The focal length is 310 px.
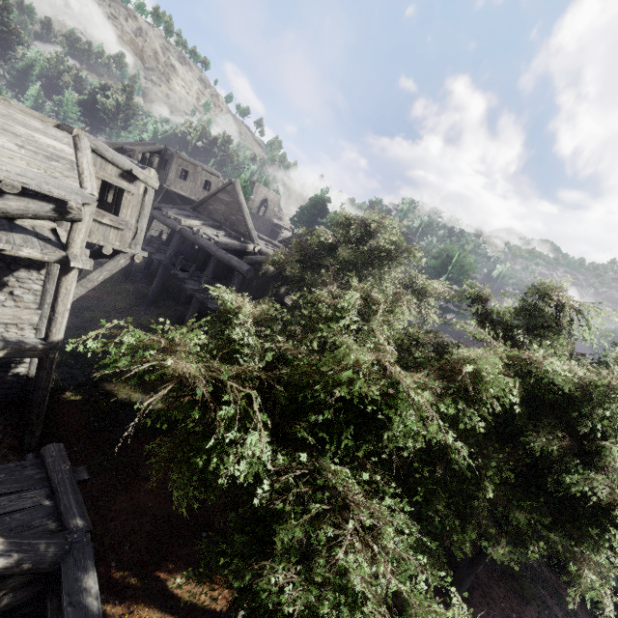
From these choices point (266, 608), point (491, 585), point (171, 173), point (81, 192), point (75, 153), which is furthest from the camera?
point (171, 173)

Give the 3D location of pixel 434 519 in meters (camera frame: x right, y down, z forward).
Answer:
(1.88, 3.16, 4.65)

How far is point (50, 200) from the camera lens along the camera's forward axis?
297 inches

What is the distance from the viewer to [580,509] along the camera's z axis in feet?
18.4

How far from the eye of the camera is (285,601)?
3.81 m

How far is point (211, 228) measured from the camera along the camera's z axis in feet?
63.0

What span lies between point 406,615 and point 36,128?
482 inches

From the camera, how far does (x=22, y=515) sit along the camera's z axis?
5023mm

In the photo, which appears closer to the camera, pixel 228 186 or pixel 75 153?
pixel 75 153

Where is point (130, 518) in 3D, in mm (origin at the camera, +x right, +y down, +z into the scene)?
(-4860, 5703, 8430)

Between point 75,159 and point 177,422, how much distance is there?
363 inches

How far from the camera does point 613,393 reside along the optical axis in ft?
15.7

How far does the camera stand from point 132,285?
21688 mm

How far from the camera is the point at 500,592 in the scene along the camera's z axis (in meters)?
9.16

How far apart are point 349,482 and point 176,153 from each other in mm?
30407

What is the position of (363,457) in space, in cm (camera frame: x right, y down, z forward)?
(89, 241, 503)

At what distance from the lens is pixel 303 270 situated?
13.4 metres

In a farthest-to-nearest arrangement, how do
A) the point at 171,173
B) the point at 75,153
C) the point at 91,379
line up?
1. the point at 171,173
2. the point at 91,379
3. the point at 75,153

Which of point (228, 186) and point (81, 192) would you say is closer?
point (81, 192)

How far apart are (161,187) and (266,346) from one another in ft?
89.8

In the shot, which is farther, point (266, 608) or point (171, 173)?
point (171, 173)

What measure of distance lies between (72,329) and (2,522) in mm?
12400

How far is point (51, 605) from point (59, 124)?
42.3ft
